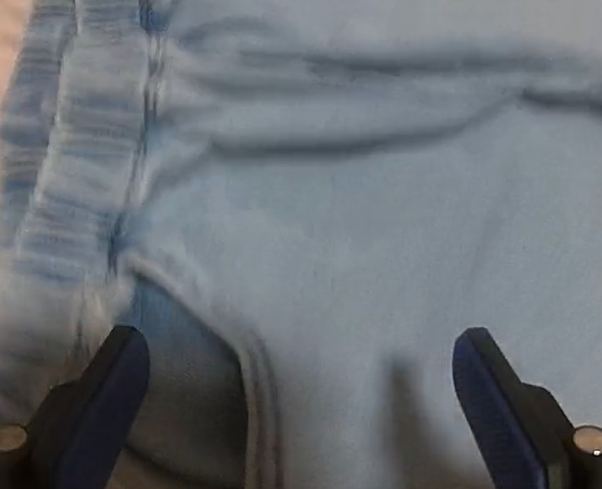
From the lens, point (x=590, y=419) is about 151 millimeters away.
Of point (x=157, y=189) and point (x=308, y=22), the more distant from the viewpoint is point (x=308, y=22).
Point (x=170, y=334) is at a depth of 136 millimeters.
